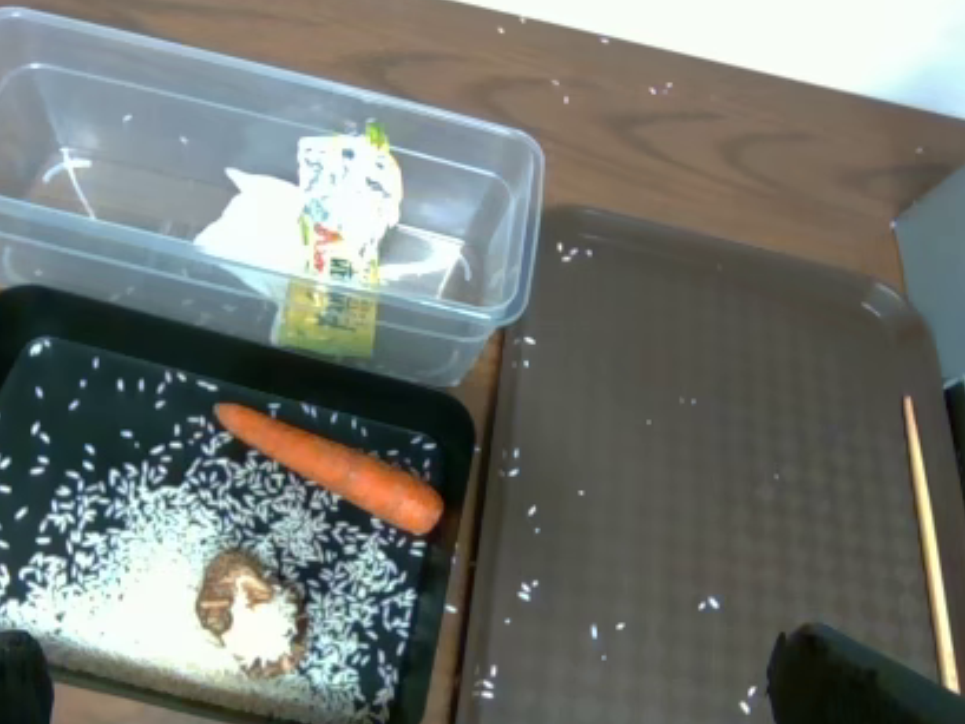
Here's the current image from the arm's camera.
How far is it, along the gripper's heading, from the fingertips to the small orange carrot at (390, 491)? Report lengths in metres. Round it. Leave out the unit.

0.27

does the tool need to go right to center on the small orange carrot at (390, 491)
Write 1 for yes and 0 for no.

0

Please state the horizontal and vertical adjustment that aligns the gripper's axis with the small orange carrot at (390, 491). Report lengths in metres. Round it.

0.01 to the left, then 0.15 down

